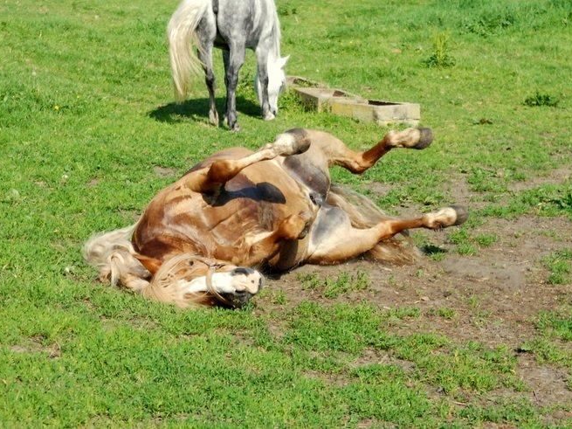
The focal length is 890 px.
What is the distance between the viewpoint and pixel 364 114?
1227cm

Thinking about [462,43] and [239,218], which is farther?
[462,43]

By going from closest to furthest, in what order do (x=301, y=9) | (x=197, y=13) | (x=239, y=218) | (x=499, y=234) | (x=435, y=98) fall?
(x=239, y=218) → (x=499, y=234) → (x=197, y=13) → (x=435, y=98) → (x=301, y=9)

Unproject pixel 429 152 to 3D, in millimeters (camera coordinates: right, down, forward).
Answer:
(1730, -749, 10838)

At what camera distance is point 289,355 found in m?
5.26

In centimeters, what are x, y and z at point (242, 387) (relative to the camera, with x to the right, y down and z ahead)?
(-23, 91, 473)

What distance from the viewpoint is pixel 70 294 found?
19.0 feet

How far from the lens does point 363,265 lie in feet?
22.7

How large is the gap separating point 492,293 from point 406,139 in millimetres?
1752

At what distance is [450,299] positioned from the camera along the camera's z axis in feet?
20.7

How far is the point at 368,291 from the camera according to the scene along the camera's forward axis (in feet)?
21.0

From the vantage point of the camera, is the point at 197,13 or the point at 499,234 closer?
the point at 499,234

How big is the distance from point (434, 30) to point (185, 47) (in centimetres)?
836

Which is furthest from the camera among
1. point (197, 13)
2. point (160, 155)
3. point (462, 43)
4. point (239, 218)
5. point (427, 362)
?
point (462, 43)

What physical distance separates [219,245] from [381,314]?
3.89ft

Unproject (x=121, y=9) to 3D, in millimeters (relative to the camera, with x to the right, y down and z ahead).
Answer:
(-3552, -4440, 19311)

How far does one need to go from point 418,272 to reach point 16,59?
903 cm

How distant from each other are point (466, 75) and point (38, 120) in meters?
7.94

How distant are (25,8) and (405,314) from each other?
15.1 meters

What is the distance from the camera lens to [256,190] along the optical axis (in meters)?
6.45

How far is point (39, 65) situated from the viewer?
13581 millimetres

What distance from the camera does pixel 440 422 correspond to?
452 cm
